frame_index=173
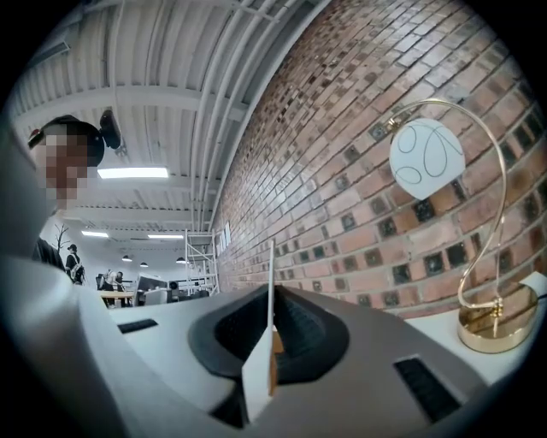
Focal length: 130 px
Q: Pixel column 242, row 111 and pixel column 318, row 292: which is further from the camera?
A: pixel column 242, row 111
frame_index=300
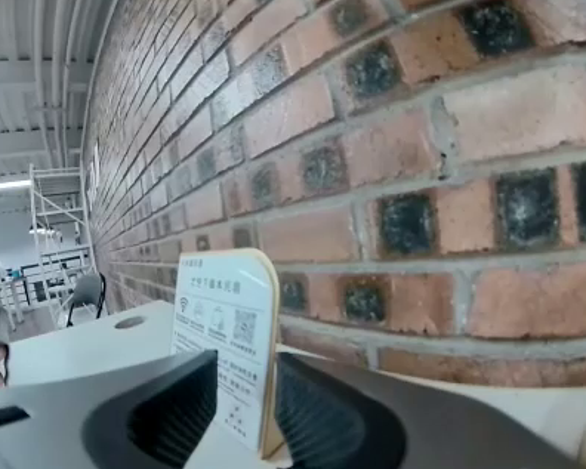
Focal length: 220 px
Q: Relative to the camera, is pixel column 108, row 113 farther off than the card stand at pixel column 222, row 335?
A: yes
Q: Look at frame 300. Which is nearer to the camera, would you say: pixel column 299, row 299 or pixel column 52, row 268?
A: pixel column 299, row 299
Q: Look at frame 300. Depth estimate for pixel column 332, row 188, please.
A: approximately 0.19 meters
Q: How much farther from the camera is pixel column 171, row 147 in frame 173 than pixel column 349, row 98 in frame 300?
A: 1.48 meters
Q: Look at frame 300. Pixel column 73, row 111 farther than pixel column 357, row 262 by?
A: approximately 1.56 meters
